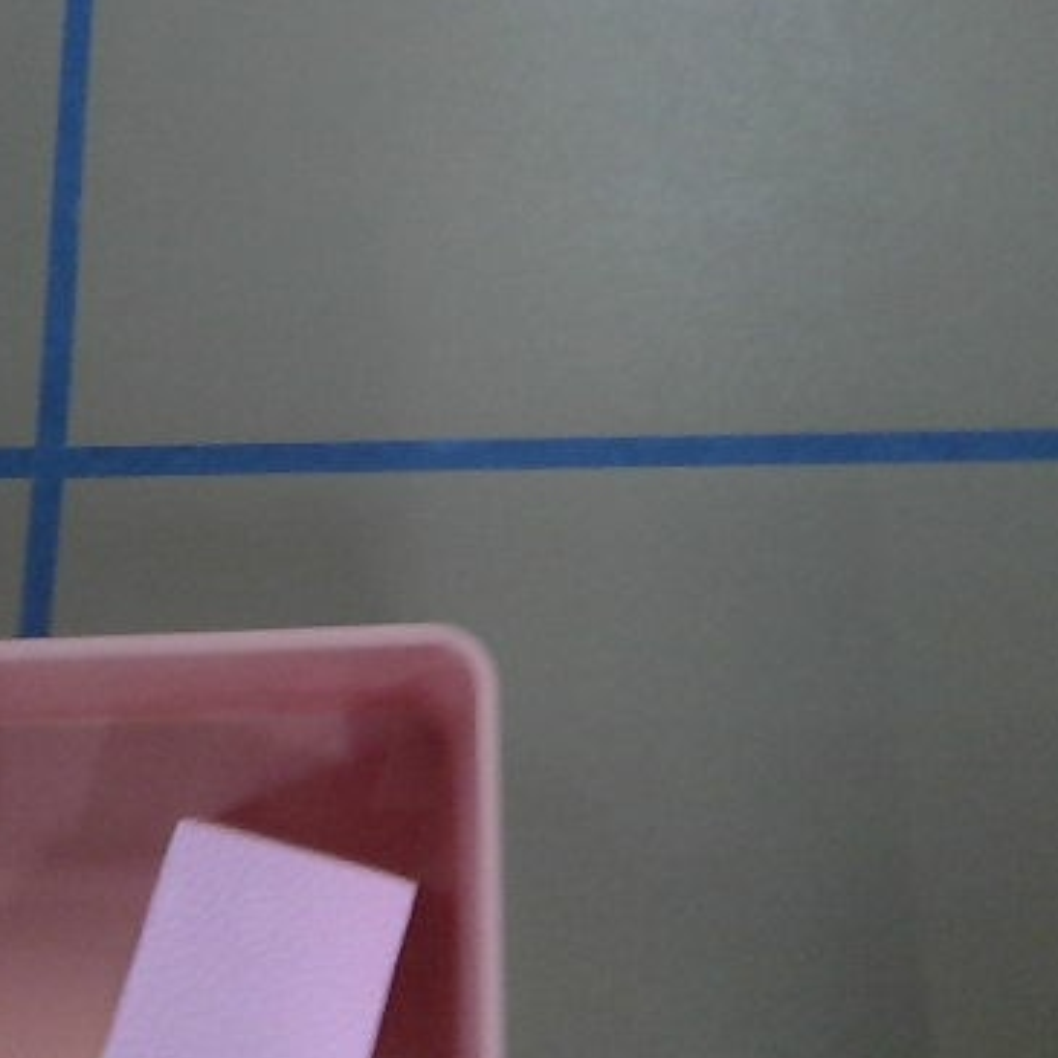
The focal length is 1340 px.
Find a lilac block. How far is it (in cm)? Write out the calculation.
Position in the image: (262, 966)
Opposite edges: (138, 950), (378, 1017)
Size in pixels = √((378 − 138)² + (1017 − 950)²) = 249 px
True size ≈ 5.7 cm
Depth = focal length × true size / size in pixels = 1340 × 5.7 / 249 = 30.7 cm
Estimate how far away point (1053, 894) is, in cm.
37.0
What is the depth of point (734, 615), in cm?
39.7
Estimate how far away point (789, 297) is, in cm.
42.7
